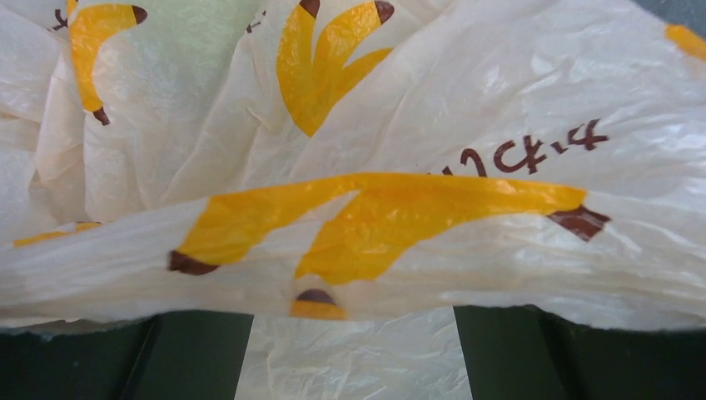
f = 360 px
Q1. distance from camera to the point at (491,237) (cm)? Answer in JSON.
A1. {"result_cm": 6.8}

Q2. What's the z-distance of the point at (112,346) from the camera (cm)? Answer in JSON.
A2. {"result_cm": 5.8}

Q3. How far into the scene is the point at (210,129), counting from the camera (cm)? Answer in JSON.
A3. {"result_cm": 15.0}

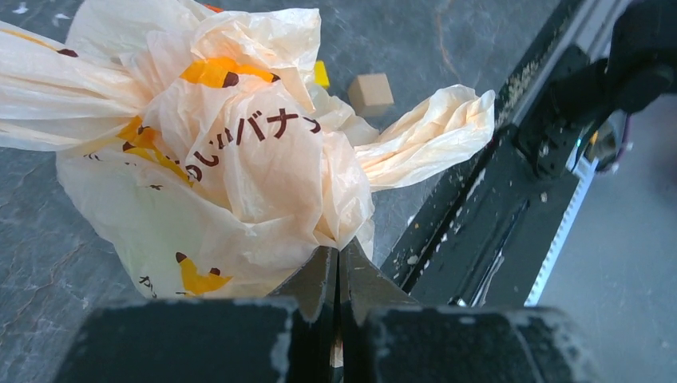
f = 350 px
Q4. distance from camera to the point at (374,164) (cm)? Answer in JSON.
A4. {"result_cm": 14.3}

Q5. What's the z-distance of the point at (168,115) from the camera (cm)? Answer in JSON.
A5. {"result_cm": 11.6}

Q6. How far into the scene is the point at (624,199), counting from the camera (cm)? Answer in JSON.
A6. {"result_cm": 43.5}

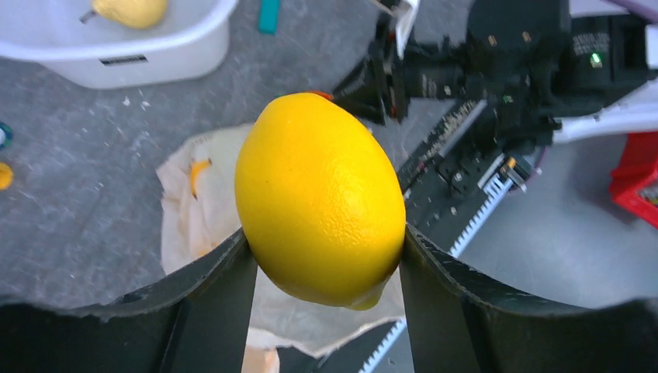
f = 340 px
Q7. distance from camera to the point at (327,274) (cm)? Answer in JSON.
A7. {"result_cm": 11.5}

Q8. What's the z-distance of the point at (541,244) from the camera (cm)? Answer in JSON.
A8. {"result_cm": 56.2}

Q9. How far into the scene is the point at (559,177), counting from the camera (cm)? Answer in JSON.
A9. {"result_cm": 58.2}

